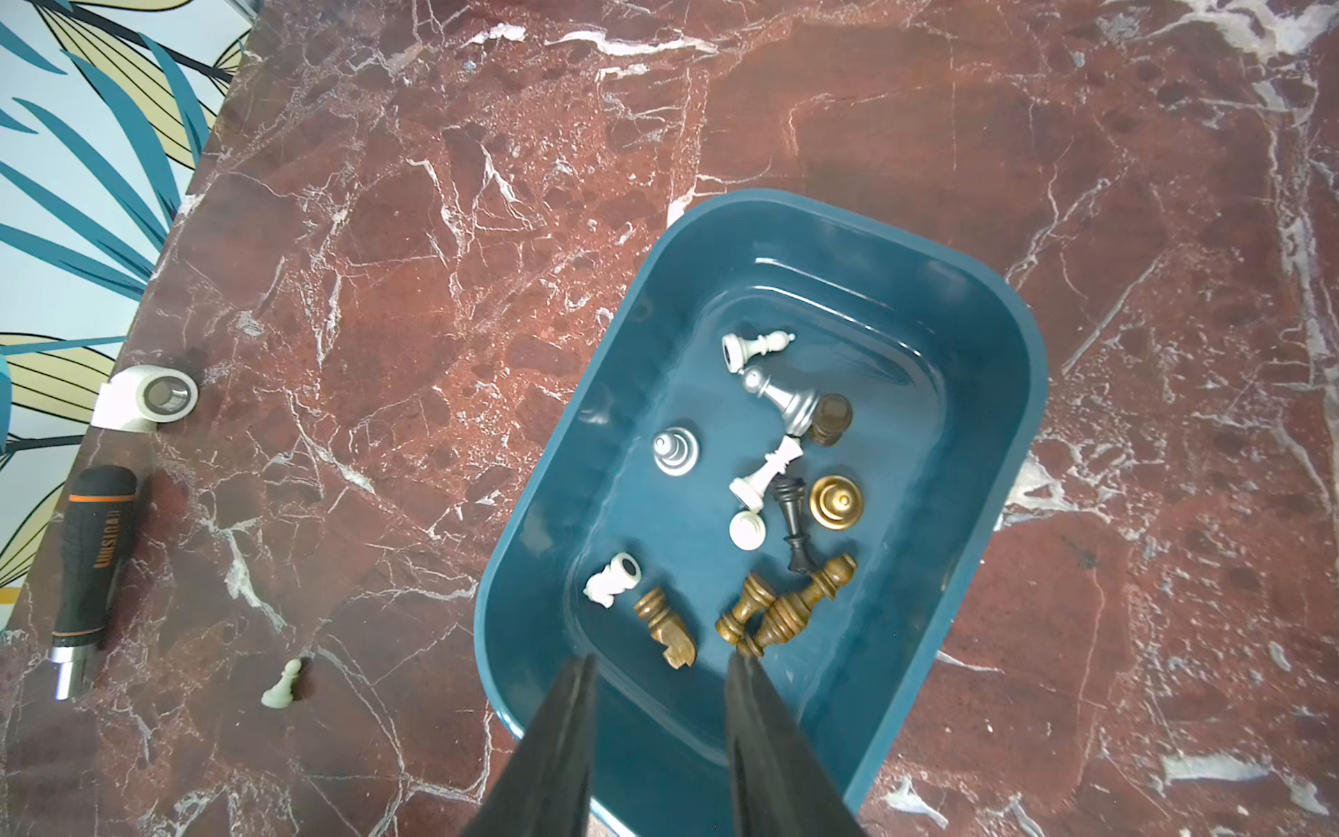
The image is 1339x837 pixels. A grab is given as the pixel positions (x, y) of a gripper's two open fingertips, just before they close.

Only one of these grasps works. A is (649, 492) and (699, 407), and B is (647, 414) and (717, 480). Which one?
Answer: A

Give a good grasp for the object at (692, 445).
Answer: [[661, 485], [692, 416]]

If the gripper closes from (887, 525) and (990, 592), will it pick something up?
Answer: Yes

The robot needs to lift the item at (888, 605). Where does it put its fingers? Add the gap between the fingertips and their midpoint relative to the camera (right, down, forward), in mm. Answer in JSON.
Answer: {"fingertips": [[581, 370], [655, 410]], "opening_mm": 46, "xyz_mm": [-20, -11, 242]}

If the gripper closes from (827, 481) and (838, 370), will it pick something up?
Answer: Yes

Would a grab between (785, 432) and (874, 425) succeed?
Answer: Yes

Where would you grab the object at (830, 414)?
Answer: [[789, 421], [869, 426]]

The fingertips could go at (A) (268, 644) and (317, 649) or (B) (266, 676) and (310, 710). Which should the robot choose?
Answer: B

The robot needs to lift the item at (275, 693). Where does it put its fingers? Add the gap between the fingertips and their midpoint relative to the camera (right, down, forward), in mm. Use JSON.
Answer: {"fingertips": [[264, 685], [314, 687]], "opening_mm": 41, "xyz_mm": [-236, 164, 301]}

